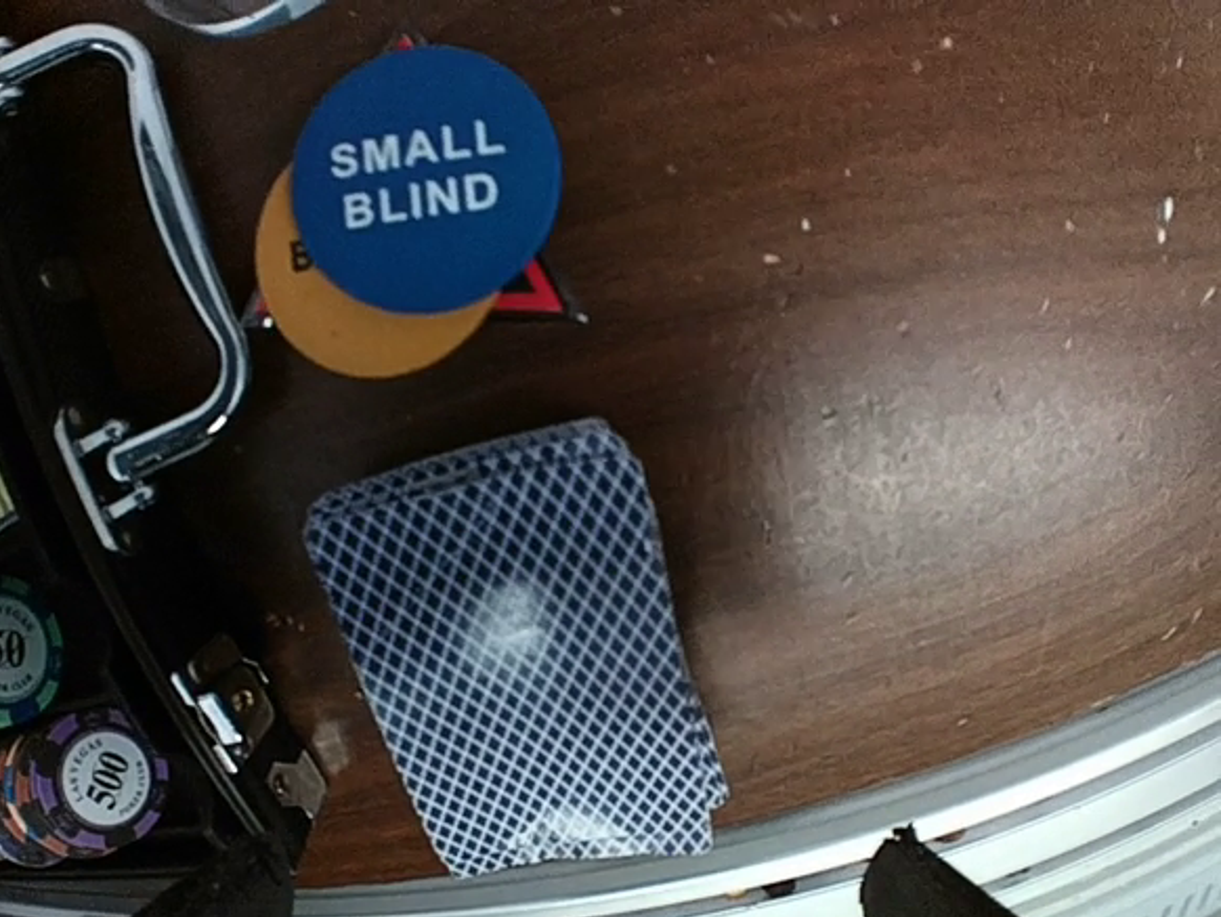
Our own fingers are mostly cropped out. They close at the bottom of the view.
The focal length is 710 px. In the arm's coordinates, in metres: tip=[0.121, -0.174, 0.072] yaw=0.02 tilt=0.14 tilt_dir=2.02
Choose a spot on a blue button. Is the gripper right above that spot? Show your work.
Blue button: at (426, 162)
Going straight down, the gripper lands at: (590, 733)
Error right in the picture: about -0.027 m
Error up in the picture: about 0.104 m
Picture right, in the arm's axes = (cos(yaw), sin(yaw)) = (cos(0.02), sin(0.02)) = (1.000, 0.020)
Picture up, in the arm's axes = (-sin(yaw), cos(yaw)) = (-0.020, 1.000)
Move = error right * picture right + error up * picture up = -0.027 * (1.000, 0.020) + 0.104 * (-0.020, 1.000) = (-0.029, 0.103) m
Target = tip + move = (0.121, -0.174) + (-0.029, 0.103) = (0.092, -0.071) m
Length of the move = sqrt((-0.029)^2 + 0.103^2) = 0.107 m
Lined up (within 0.02 m)? 0.107 >= 0.02, so no
